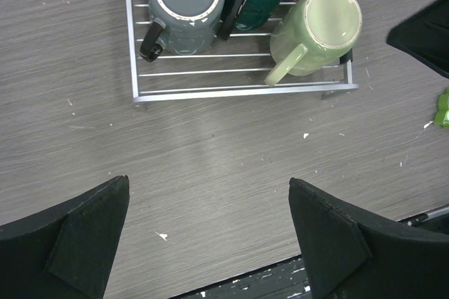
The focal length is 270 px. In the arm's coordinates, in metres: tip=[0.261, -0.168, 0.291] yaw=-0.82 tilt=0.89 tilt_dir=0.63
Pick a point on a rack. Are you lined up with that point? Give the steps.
Rack: at (219, 73)
Where the gripper would land if it went straight down: (184, 163)
Offset right in the image ≈ 0.054 m
Offset up in the image ≈ 0.141 m
Image right, in the arm's axes = (cos(yaw), sin(yaw)) = (cos(-0.82), sin(-0.82)) = (0.682, -0.731)
Image up, in the arm's axes = (-sin(yaw), cos(yaw)) = (0.731, 0.682)
Move = offset right * image right + offset up * image up = 0.054 * (0.682, -0.731) + 0.141 * (0.731, 0.682) = (0.140, 0.057) m
New position = tip + move = (0.261, -0.168) + (0.140, 0.057) = (0.401, -0.111) m
Length of the move = sqrt(0.140^2 + 0.057^2) = 0.151 m
Lined up (within 0.02 m)? 0.151 >= 0.02, so no
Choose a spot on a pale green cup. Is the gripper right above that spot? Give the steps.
Pale green cup: at (315, 35)
Where the gripper would land if it went straight down: (184, 163)
Offset right in the image ≈ 0.140 m
Offset up in the image ≈ 0.148 m
Image right, in the arm's axes = (cos(yaw), sin(yaw)) = (cos(-0.82), sin(-0.82)) = (0.682, -0.731)
Image up, in the arm's axes = (-sin(yaw), cos(yaw)) = (0.731, 0.682)
Move = offset right * image right + offset up * image up = 0.140 * (0.682, -0.731) + 0.148 * (0.731, 0.682) = (0.204, -0.001) m
New position = tip + move = (0.261, -0.168) + (0.204, -0.001) = (0.465, -0.169) m
Length of the move = sqrt(0.204^2 + (-0.001)^2) = 0.204 m
Lined up (within 0.02 m)? 0.204 >= 0.02, so no
